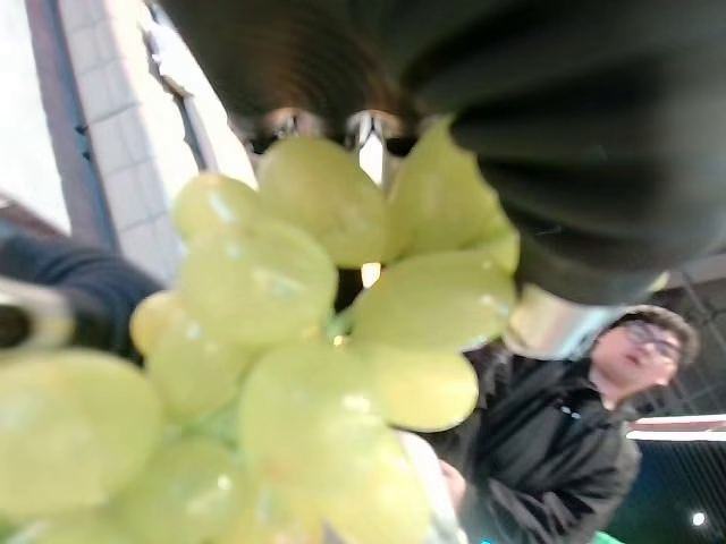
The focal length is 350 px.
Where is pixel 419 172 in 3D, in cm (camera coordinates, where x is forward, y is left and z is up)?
(9.0, -1.3, 3.2)

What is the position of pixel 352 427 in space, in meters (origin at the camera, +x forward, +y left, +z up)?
(0.085, 0.004, -0.032)

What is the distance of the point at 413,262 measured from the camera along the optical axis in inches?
3.66

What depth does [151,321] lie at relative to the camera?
0.097 metres

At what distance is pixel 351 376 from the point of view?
87 millimetres

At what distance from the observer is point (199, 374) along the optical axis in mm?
87

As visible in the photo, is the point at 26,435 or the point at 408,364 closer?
the point at 26,435

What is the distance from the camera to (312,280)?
0.280ft

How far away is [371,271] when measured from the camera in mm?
101

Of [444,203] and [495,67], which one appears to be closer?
[495,67]

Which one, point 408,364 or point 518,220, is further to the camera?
point 408,364

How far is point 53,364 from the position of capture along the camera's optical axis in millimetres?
70

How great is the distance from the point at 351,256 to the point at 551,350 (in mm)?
56

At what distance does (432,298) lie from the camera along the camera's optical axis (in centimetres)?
8.9

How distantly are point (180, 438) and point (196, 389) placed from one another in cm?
1.3

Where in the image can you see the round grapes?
[305,340]

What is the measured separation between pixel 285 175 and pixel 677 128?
0.076m

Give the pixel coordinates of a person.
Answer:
[557,442]

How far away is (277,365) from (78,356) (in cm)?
4.4
